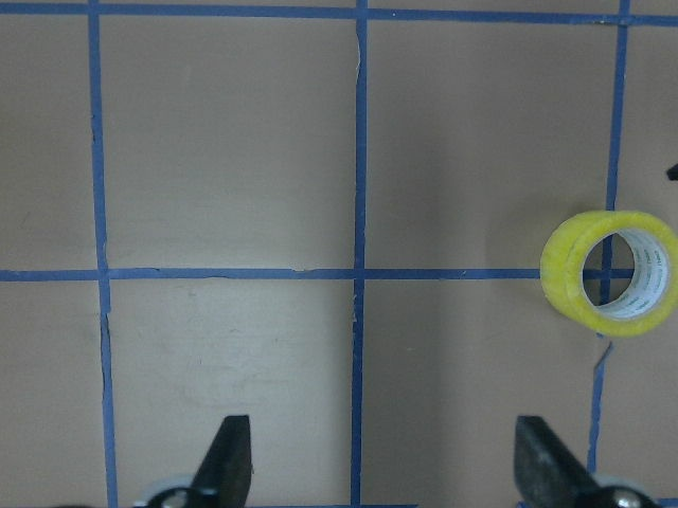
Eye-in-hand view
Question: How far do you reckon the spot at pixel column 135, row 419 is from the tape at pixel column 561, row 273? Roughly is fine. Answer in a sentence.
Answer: The estimated distance from the tape at pixel column 561, row 273 to the spot at pixel column 135, row 419 is 17 inches.

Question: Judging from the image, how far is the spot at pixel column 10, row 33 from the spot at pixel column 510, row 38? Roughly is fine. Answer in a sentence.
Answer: From the spot at pixel column 10, row 33 to the spot at pixel column 510, row 38 it is 18 inches.

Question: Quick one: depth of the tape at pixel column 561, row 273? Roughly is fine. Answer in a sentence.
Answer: In camera coordinates, the tape at pixel column 561, row 273 has a depth of 17 inches.

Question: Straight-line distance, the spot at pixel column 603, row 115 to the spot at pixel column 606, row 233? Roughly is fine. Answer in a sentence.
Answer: The distance from the spot at pixel column 603, row 115 to the spot at pixel column 606, row 233 is 5 inches.

